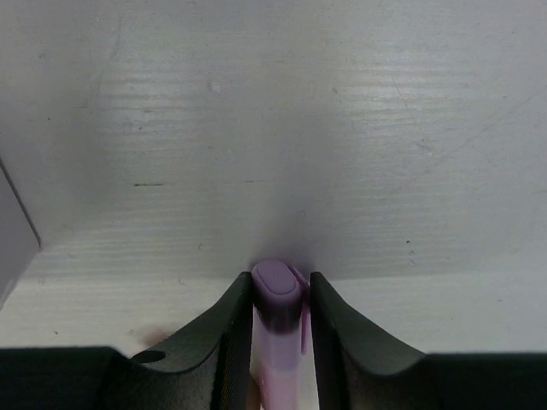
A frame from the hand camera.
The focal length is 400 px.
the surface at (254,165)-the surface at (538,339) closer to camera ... the surface at (254,165)
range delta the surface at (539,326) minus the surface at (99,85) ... 0.051 m
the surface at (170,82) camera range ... 0.113 m
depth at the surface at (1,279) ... 0.122 m
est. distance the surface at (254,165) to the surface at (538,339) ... 0.151 m
